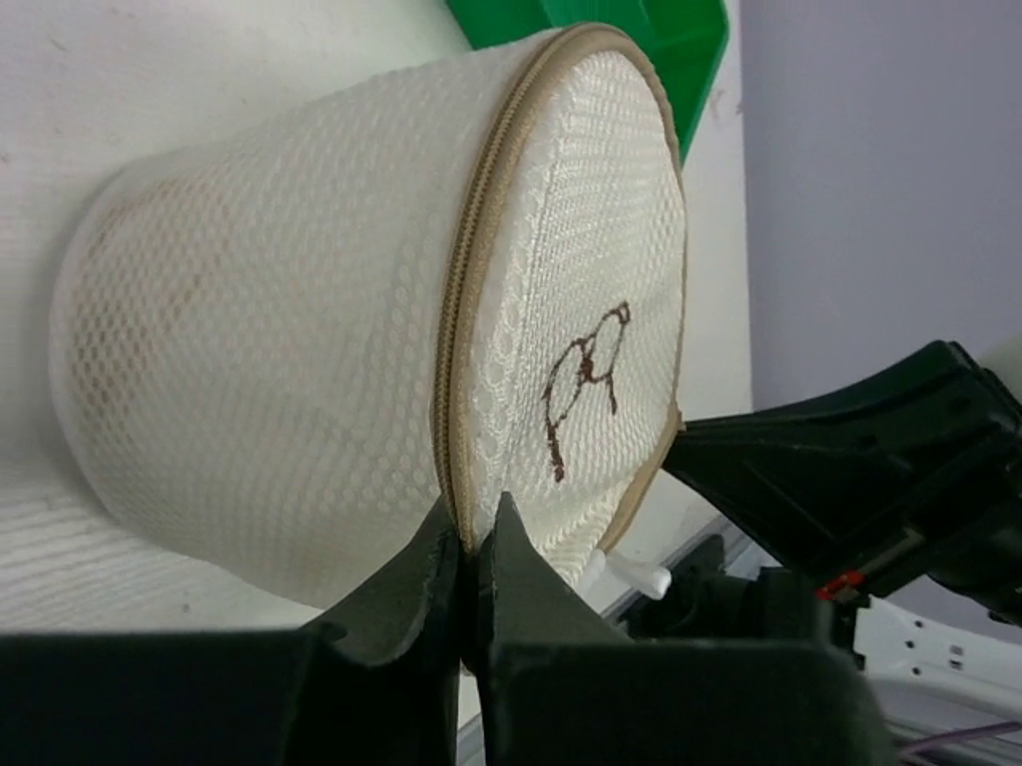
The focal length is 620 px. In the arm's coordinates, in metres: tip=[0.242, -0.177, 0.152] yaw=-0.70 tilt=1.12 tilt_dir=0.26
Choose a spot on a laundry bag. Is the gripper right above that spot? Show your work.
Laundry bag: at (273, 401)
Spot straight below the gripper: (209, 447)
Offset right in the picture: about -0.039 m, ignoring height (the point only appears right of the landing spot because of the viewpoint)
Offset up in the picture: about 0.022 m
Picture right, in the arm's axes = (cos(yaw), sin(yaw)) = (cos(-0.70), sin(-0.70)) = (0.765, -0.644)
Picture up, in the arm's axes = (-sin(yaw), cos(yaw)) = (0.644, 0.765)
Move = offset right * picture right + offset up * picture up = -0.039 * (0.765, -0.644) + 0.022 * (0.644, 0.765) = (-0.016, 0.042) m
New position = tip + move = (0.242, -0.177) + (-0.016, 0.042) = (0.226, -0.135) m
Distance to move = sqrt((-0.016)^2 + 0.042^2) = 0.045 m
Lined up (within 0.02 m)? 0.045 >= 0.02, so no
